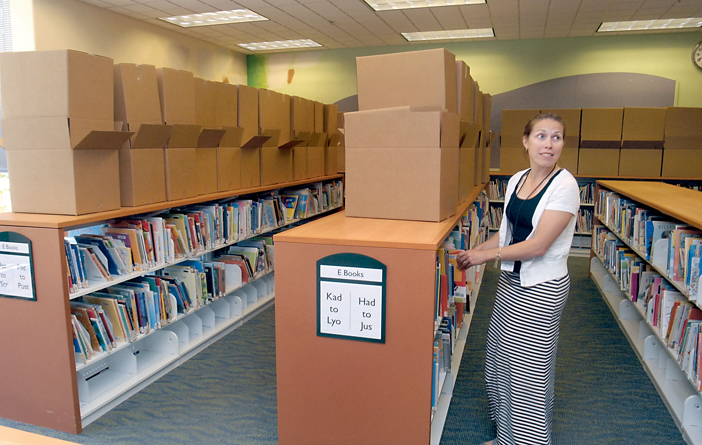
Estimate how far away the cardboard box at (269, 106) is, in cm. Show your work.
Opposite edges: (269, 90), (269, 128)
Physical span ≈ 32.0 cm
Span in pixels = 128 - 90 = 38 px
Focal length ≈ 490 px
Distance from the camera = focal length * physical span / span in pixels = 490 * 32.0 / 38 = 412.6 cm
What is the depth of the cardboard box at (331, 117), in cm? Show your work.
Opposite edges: (330, 104), (330, 134)
Physical span ≈ 33.7 cm
Span in pixels = 134 - 104 = 30 px
Distance from the camera = focal length * physical span / span in pixels = 490 * 33.7 / 30 = 550.4 cm
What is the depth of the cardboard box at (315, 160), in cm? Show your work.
Opposite edges: (315, 146), (315, 177)
Physical span ≈ 31.6 cm
Span in pixels = 177 - 146 = 31 px
Distance from the camera = focal length * physical span / span in pixels = 490 * 31.6 / 31 = 499.5 cm
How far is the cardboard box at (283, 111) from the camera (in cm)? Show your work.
Opposite edges: (282, 93), (284, 129)
Physical span ≈ 31.4 cm
Span in pixels = sqrt((284 - 282)^2 + (129 - 93)^2) = 36 px
Distance from the camera = focal length * physical span / span in pixels = 490 * 31.4 / 36 = 427.4 cm
